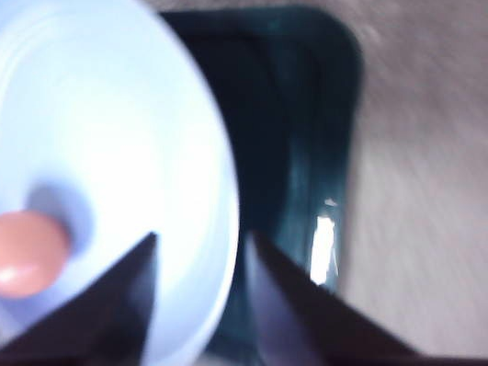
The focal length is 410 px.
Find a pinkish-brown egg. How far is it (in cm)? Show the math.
Location: (19, 250)
Opposite edges: (18, 211), (18, 297)
Span in pixels = 297 - 211 = 86 px
True span ≈ 4.5 cm
Distance = focal length · true span / span in pixels = 410 · 4.5 / 86 = 21.5 cm
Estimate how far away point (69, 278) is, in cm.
23.8
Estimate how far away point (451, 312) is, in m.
0.149
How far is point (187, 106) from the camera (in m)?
0.166
